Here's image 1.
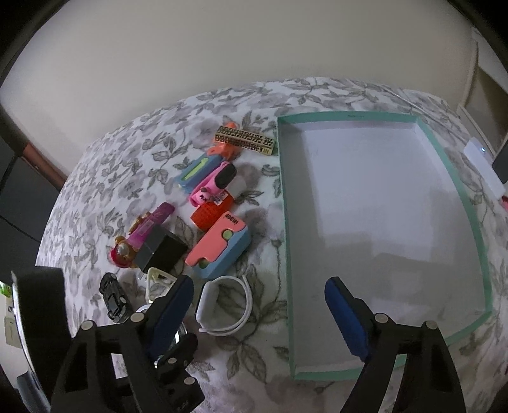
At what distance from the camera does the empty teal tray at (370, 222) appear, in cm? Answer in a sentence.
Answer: The z-distance from the camera to the empty teal tray at (370, 222) is 18cm.
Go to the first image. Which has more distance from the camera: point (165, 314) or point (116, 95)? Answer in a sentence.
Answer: Of the two, point (116, 95) and point (165, 314), the farther is point (116, 95).
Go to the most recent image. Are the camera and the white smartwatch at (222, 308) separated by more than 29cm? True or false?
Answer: false
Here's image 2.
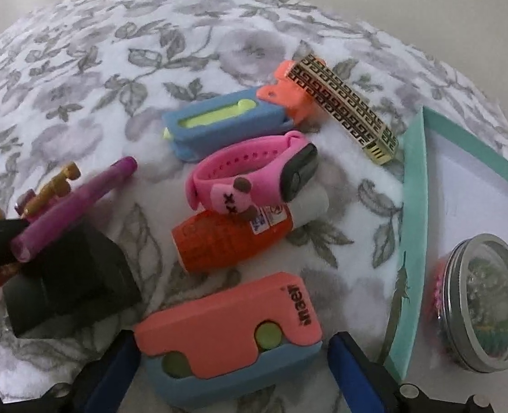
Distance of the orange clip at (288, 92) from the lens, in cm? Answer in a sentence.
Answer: Looking through the camera, the orange clip at (288, 92) is about 16cm away.
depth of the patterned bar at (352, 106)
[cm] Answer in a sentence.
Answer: The range from the camera to the patterned bar at (352, 106) is 15cm.
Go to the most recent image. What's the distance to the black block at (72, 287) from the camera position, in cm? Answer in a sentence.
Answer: Relative to the camera, the black block at (72, 287) sits at a depth of 8cm.
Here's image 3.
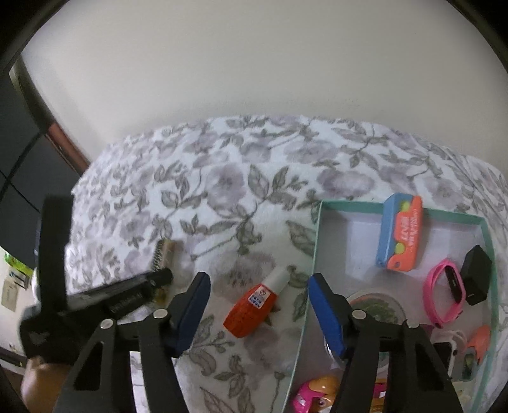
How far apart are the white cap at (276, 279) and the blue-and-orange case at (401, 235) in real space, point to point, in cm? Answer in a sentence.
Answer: Between the white cap at (276, 279) and the blue-and-orange case at (401, 235), the distance is 12cm.
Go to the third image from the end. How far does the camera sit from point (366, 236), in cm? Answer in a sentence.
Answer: The range from the camera to point (366, 236) is 17cm.
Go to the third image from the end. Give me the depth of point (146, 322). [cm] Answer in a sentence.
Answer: The camera depth at point (146, 322) is 7cm.
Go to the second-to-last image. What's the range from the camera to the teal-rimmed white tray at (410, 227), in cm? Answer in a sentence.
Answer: The camera sees the teal-rimmed white tray at (410, 227) at a depth of 13cm.
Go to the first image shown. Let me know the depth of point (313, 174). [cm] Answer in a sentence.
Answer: Measured from the camera, point (313, 174) is 22cm away.
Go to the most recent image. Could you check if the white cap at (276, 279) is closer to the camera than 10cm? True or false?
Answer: false
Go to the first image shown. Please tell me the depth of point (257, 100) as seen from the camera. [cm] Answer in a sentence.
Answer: Point (257, 100) lies at roughly 32cm from the camera.
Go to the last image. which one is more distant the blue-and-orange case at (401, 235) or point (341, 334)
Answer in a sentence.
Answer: Looking at the blue-and-orange case at (401, 235) and point (341, 334), the one further back is the blue-and-orange case at (401, 235).
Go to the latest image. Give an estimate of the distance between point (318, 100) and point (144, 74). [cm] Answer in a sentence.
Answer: A string stretched from point (318, 100) to point (144, 74) would measure 45cm.
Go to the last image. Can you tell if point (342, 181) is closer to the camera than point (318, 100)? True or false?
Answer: true
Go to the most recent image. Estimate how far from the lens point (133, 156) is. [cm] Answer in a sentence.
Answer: Relative to the camera, point (133, 156) sits at a depth of 41cm.
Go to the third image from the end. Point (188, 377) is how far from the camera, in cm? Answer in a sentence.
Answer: Relative to the camera, point (188, 377) sits at a depth of 9cm.
